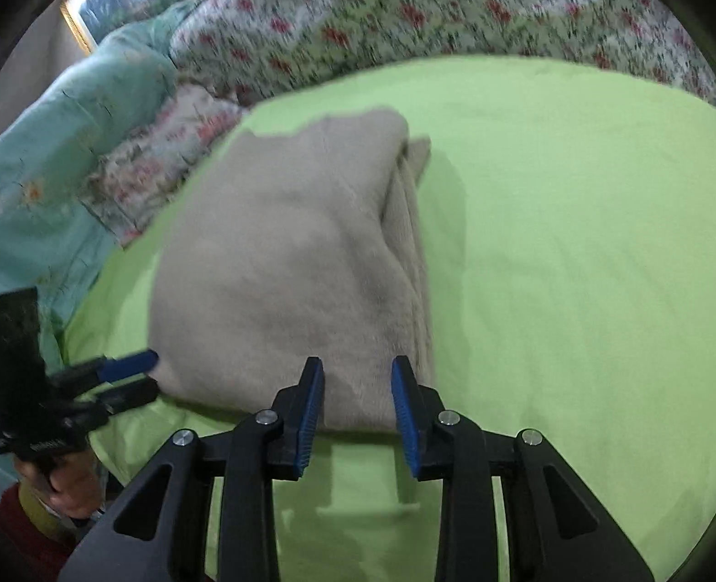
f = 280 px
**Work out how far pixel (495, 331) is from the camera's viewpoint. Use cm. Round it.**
14 cm

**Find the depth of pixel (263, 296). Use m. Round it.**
0.14 m

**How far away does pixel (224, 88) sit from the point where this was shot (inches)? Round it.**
19 in

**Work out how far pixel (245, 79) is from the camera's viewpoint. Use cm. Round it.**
47 cm

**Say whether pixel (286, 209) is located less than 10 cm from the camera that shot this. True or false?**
false

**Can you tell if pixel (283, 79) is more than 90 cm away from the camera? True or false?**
false

